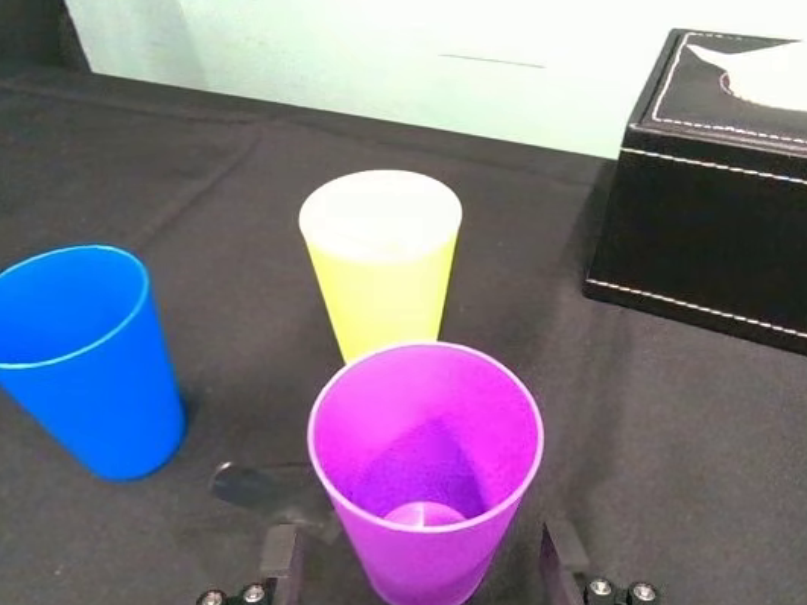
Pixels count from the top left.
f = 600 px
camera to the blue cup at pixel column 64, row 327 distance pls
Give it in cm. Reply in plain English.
Judging by eye, the blue cup at pixel column 64, row 327 is 24.4 cm from the camera.
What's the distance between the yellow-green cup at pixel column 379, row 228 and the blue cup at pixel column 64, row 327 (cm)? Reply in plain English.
Going straight from the yellow-green cup at pixel column 379, row 228 to the blue cup at pixel column 64, row 327 covers 13.9 cm.
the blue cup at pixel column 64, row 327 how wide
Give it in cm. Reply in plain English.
To grasp the blue cup at pixel column 64, row 327, the gripper must open about 5.9 cm.
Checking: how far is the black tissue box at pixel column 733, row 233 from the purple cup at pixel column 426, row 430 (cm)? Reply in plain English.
The segment joining the black tissue box at pixel column 733, row 233 and the purple cup at pixel column 426, row 430 has a length of 16.6 cm.
